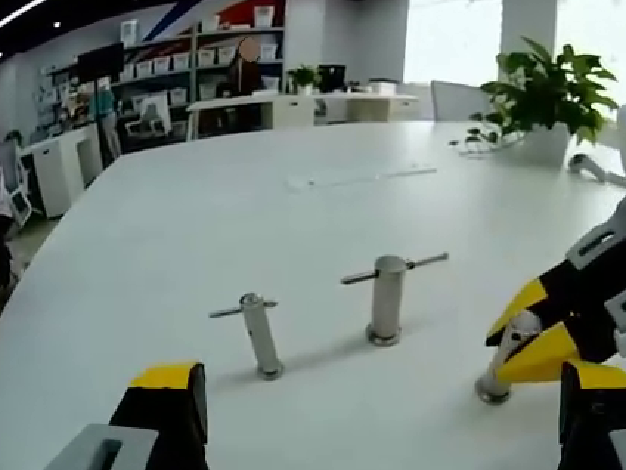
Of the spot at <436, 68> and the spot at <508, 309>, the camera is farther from the spot at <436, 68>.
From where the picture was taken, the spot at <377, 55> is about 15 feet away.
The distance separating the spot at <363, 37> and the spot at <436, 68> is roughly 7 feet.
